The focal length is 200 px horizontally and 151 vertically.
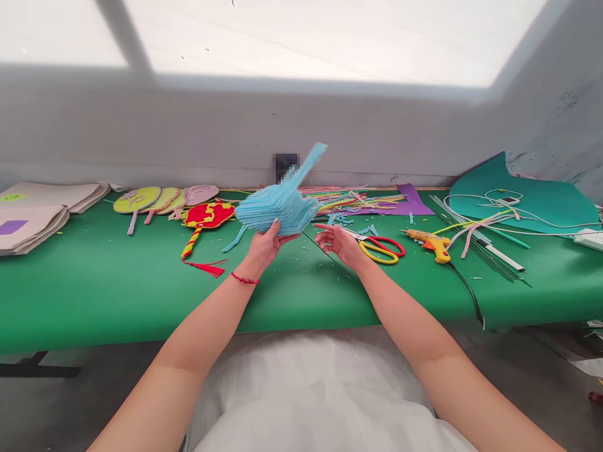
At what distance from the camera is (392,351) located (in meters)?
0.385

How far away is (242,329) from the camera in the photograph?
408 mm

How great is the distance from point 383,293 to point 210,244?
1.367 ft

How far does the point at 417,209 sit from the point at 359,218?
0.223 m

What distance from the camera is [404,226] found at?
0.581m

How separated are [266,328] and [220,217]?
386 mm

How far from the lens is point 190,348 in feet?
0.893

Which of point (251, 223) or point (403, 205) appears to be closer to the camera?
point (251, 223)

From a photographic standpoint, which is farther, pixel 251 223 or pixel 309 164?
pixel 309 164

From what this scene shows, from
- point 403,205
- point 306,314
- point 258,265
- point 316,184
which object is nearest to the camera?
point 258,265

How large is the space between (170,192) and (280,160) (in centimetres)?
38.0

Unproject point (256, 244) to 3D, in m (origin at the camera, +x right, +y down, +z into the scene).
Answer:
(-0.084, 0.046, 0.366)

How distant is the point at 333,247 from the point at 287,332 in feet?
0.799

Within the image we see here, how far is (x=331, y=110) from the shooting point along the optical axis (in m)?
0.597

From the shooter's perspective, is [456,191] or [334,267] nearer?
[334,267]

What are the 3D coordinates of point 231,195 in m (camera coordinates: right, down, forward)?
(-0.245, -0.143, 0.692)

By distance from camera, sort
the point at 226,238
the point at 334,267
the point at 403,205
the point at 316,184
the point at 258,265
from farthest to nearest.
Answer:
the point at 316,184 → the point at 403,205 → the point at 226,238 → the point at 334,267 → the point at 258,265

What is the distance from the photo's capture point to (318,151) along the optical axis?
0.430m

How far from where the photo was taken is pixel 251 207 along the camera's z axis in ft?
1.271

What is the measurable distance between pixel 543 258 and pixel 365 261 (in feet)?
1.711

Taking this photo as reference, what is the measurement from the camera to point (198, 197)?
648mm

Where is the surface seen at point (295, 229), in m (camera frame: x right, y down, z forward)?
(-0.012, 0.009, 0.388)

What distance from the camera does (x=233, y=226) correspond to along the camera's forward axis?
21.97 inches
